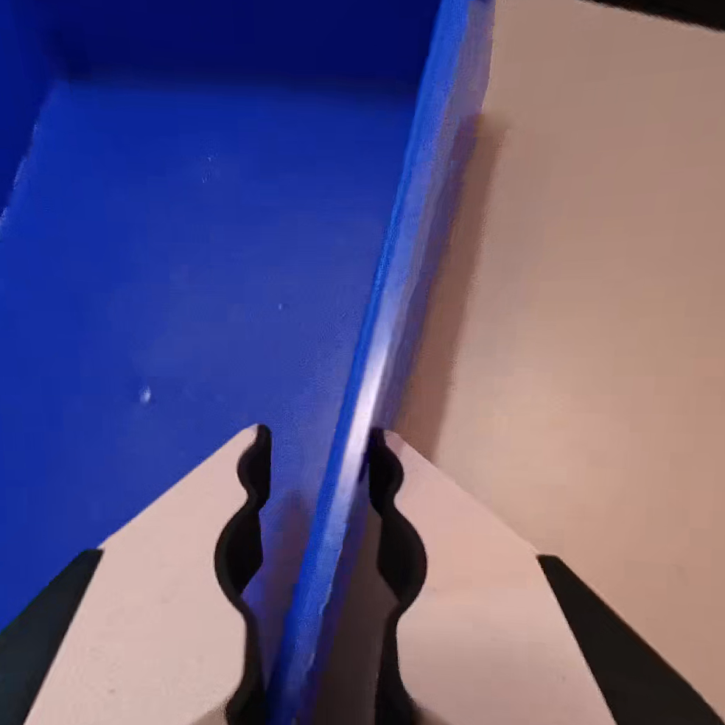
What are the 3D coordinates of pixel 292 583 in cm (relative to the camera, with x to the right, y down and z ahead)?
(-2.3, 7.2, 17.7)

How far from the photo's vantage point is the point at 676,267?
20.8cm

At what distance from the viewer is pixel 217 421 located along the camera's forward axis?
0.20m

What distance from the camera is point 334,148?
23.2 centimetres

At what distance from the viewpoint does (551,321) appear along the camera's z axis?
0.21m

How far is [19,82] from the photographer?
25.6cm

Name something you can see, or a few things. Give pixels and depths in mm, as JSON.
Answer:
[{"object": "pale table", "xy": [686, 390], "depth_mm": 194}, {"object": "empty blue bin", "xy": [425, 207], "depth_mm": 122}]

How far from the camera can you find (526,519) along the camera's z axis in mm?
187

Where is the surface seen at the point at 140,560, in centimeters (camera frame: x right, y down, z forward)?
(-3.4, 3.1, 8.4)

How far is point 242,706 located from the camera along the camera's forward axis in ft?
0.20

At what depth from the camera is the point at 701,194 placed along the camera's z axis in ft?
0.71
